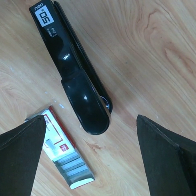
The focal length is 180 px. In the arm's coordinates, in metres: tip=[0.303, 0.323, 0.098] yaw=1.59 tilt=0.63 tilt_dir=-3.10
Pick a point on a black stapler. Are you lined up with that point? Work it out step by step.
Black stapler: pixel (78, 81)
Spot straight below the gripper: (84, 112)
Offset right in the image ~ -0.005 m
Offset up in the image ~ 0.028 m
Image right, in the arm's axes = (cos(yaw), sin(yaw)) = (cos(1.59), sin(1.59)) = (-0.019, 1.000)
Image up, in the arm's axes = (-sin(yaw), cos(yaw)) = (-1.000, -0.019)
Move = offset right * image right + offset up * image up = -0.005 * (-0.019, 1.000) + 0.028 * (-1.000, -0.019) = (-0.028, -0.006) m
New position = tip + move = (0.303, 0.323) + (-0.028, -0.006) = (0.275, 0.317) m
Length of the move = sqrt((-0.028)**2 + (-0.006)**2) = 0.029 m
Lined up (within 0.02 m)? 0.029 >= 0.02, so no
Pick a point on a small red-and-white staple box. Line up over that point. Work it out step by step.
Small red-and-white staple box: pixel (62, 151)
Spot straight below the gripper: (84, 112)
Offset right in the image ~ -0.034 m
Offset up in the image ~ -0.076 m
Image right, in the arm's axes = (cos(yaw), sin(yaw)) = (cos(1.59), sin(1.59)) = (-0.019, 1.000)
Image up, in the arm's axes = (-sin(yaw), cos(yaw)) = (-1.000, -0.019)
Move = offset right * image right + offset up * image up = -0.034 * (-0.019, 1.000) + (-0.076) * (-1.000, -0.019) = (0.077, -0.033) m
New position = tip + move = (0.303, 0.323) + (0.077, -0.033) = (0.380, 0.290) m
Length of the move = sqrt(0.077**2 + (-0.033)**2) = 0.084 m
Lined up before the move (within 0.02 m)? 0.084 >= 0.02, so no
